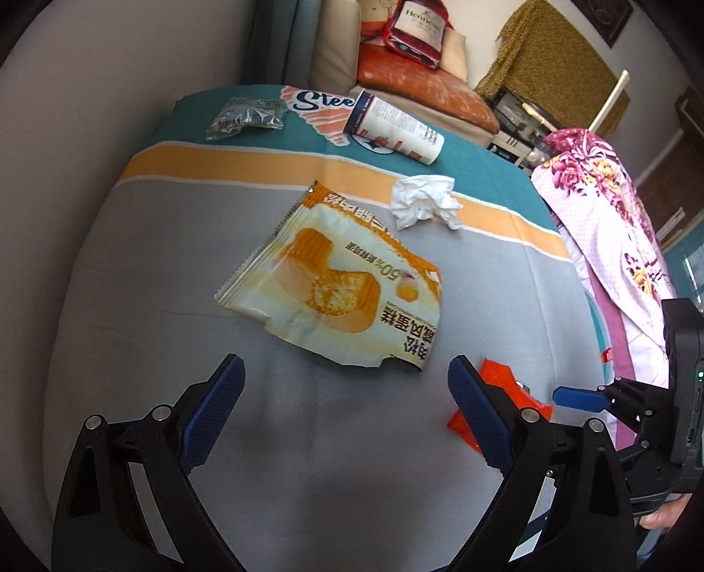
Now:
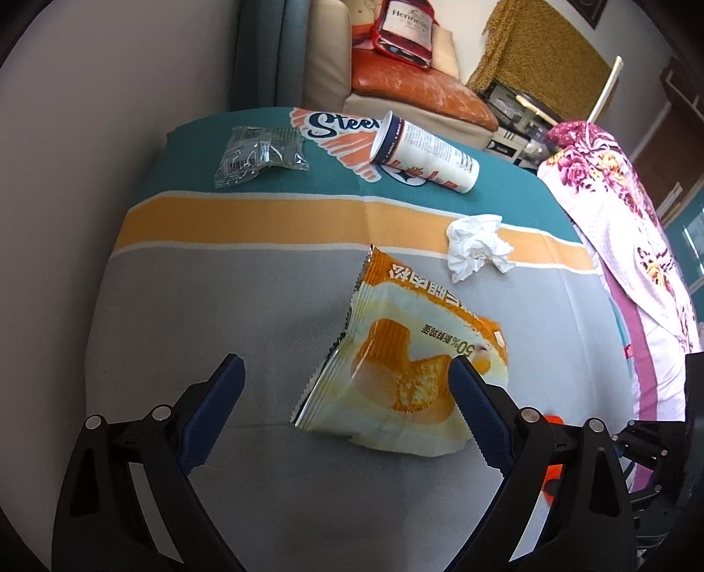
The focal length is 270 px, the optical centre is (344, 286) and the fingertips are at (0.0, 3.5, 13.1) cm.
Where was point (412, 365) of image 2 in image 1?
[332, 272]
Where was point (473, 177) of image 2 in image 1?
[436, 149]
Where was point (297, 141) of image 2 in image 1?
[280, 111]
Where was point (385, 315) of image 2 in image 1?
[311, 226]
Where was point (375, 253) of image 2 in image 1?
[318, 187]
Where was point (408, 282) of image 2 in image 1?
[338, 205]
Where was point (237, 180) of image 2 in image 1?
[223, 135]
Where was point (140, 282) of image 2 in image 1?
[131, 204]
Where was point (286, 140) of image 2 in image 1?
[269, 107]
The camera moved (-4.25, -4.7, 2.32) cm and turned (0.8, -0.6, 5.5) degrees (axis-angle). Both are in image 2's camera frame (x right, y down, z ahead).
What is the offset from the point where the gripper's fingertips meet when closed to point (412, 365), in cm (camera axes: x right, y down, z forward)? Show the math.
Match in image 1: (332, 272)
Lens distortion: small
Corrected for the turn = (332, 272) rotated by (-0.8, 0.6, -5.5) degrees = (334, 277)
Shift in y = 277 − 365 = -88 px
Pixels from centre = 277 − 286 = -9 px
Depth = (focal length × move down − pixels from centre × move ahead) ÷ shift = (270 × (-4.7) − (-9) × 2.32) ÷ (-88) = (-1269 − (-20.88)) ÷ (-88) = -1248.12 ÷ (-88) = 14.2 cm
Right of the camera ≈ 3.8 cm
Down from the camera ≈ 4.4 cm
Offset = (right, down, depth) − fingertips = (3.8, 4.4, 14.2) − (0.0, 3.5, 13.1) = (3.8, 0.9, 1.1) cm
Between the fingers? maybe
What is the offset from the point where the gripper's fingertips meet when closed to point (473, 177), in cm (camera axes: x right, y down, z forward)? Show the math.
Match in image 1: (436, 149)
Lens distortion: too large to triangulate
Depth ≈ 24.2 cm
Right of the camera ≈ 13.4 cm
Down from the camera ≈ -11.2 cm
Offset = (right, down, depth) − fingertips = (13.4, -11.2, 24.2) − (0.0, 3.5, 13.1) = (13.4, -14.7, 11.1) cm
Between the fingers? no
